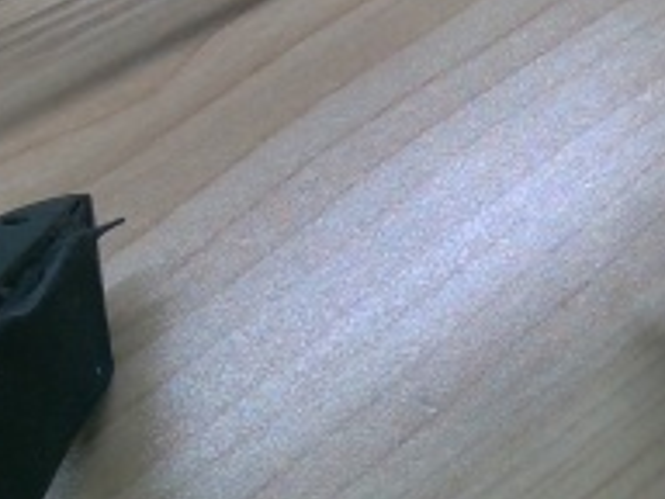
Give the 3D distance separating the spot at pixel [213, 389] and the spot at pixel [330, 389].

0.6 inches

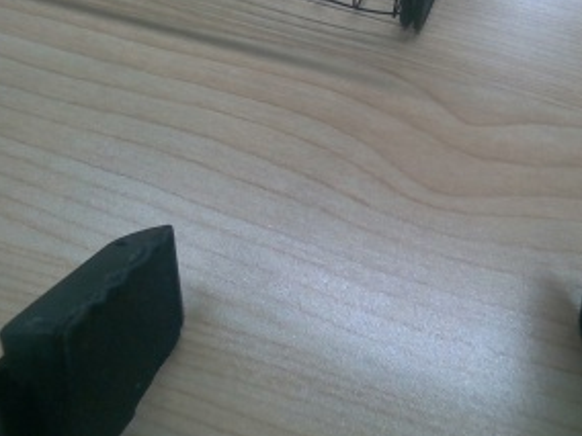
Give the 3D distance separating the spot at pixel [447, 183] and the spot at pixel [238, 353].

2.6 inches

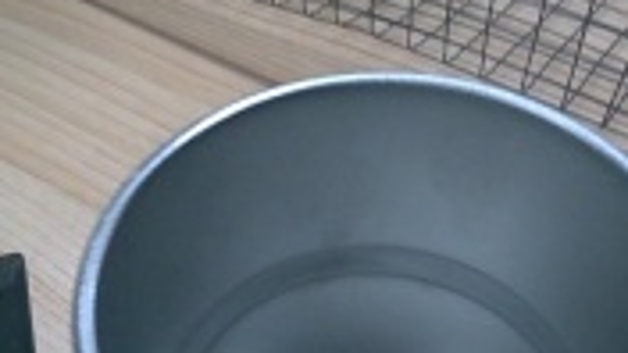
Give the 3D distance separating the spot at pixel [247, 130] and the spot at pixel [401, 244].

1.5 inches

